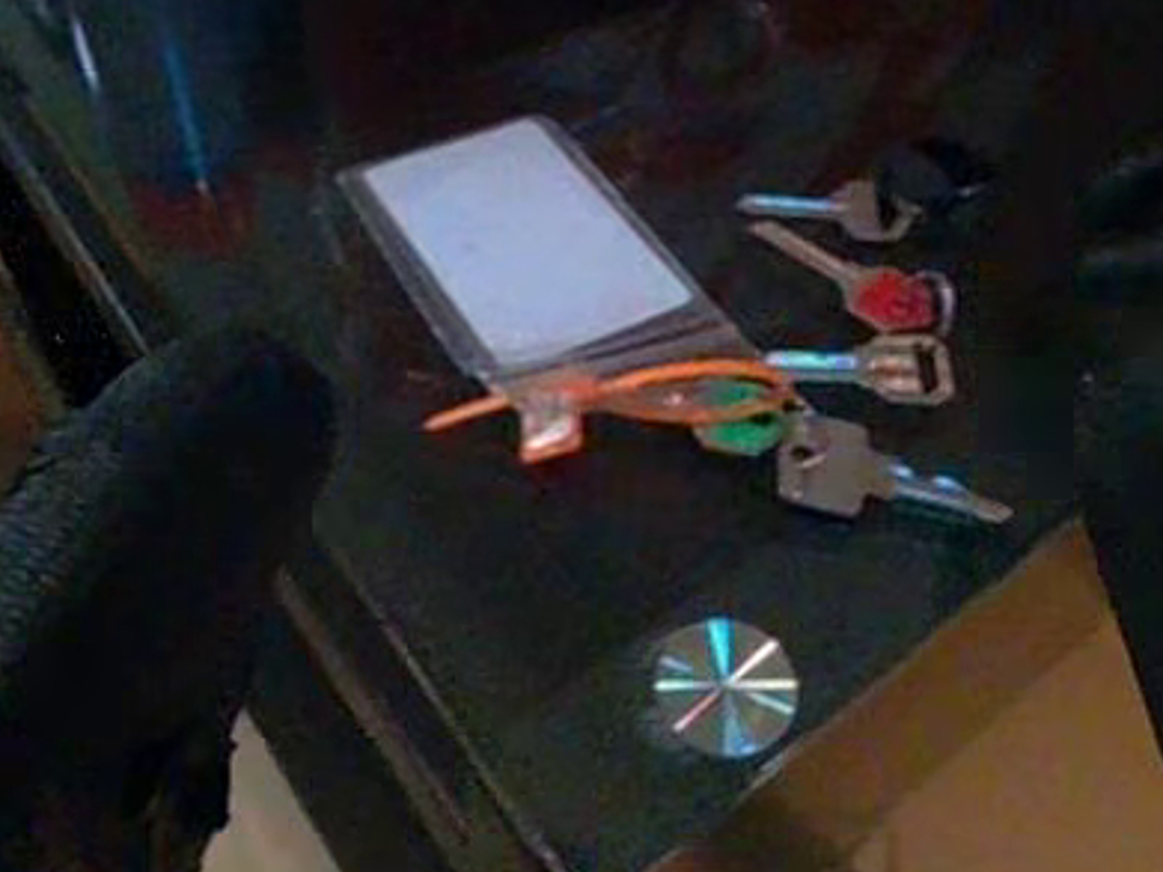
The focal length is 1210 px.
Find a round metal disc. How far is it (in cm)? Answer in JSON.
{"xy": [727, 688], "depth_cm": 26.5}
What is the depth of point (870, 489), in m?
0.292
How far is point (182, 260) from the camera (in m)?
0.333
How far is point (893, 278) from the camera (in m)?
0.334
